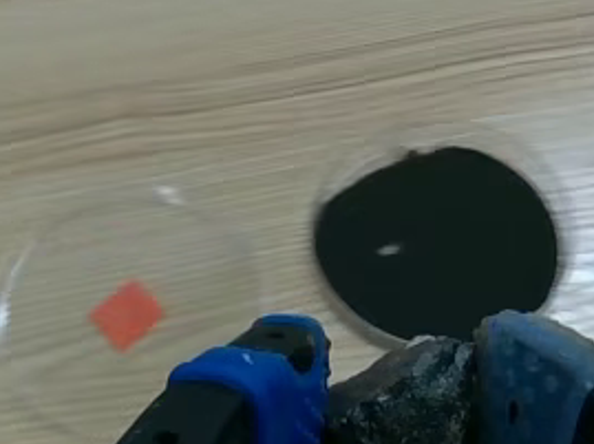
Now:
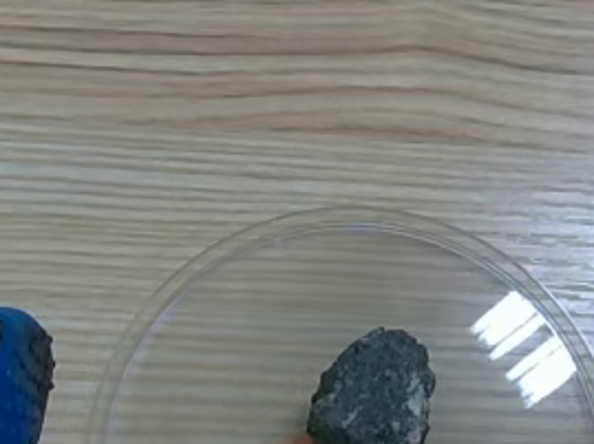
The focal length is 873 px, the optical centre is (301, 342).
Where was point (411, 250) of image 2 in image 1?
[133, 208]
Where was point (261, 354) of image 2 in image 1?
[64, 274]
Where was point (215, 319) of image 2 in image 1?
[36, 263]
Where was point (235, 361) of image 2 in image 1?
[50, 280]
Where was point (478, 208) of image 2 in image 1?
[163, 182]
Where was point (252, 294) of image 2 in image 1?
[54, 247]
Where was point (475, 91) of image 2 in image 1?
[152, 129]
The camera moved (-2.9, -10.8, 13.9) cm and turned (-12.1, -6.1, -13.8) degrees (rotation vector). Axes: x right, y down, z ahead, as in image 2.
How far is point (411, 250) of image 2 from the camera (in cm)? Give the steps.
Same point in image 1: (133, 208)
Lens distortion: small
Without the rotation = (133, 208) rotated by (12.1, 6.1, 13.8) degrees = (281, -13)
Parallax in y = -13 − 250 = -263 px
Pixels from centre = -13 − 342 = -355 px
Depth = (focal length × move down − pixels from centre × move ahead) ÷ parallax = (873 × (-10.8) − (-355) × 13.9) ÷ (-263) = (-9428.4 − (-4934.5)) ÷ (-263) = -4493.9 ÷ (-263) = 17.1 cm
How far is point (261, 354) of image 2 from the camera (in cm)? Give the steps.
Same point in image 1: (64, 274)
Lens distortion: small
Without the rotation = (64, 274) rotated by (12.1, 6.1, 13.8) degrees = (198, 42)
Parallax in y = 42 − 354 = -312 px
Pixels from centre = 42 − 342 = -300 px
Depth = (focal length × move down − pixels from centre × move ahead) ÷ parallax = (873 × (-10.8) − (-300) × 13.9) ÷ (-312) = (-9428.4 − (-4170)) ÷ (-312) = -5258.4 ÷ (-312) = 16.9 cm
